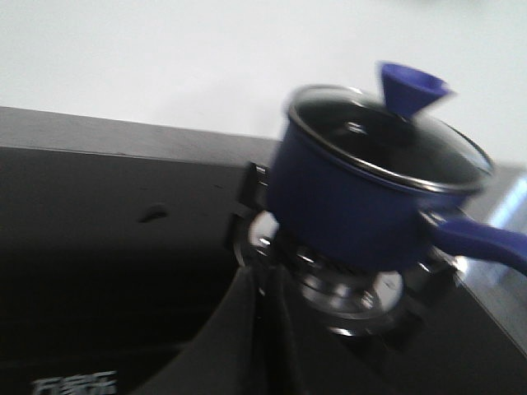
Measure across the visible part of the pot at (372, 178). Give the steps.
Real size ≈ 16.9 cm
Edges: (271, 164), (492, 169)
Apparent size = √((492 − 271)² + (169 − 164)²) = 221 px
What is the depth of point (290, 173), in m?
0.293
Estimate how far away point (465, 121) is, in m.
0.728
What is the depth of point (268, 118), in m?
0.602
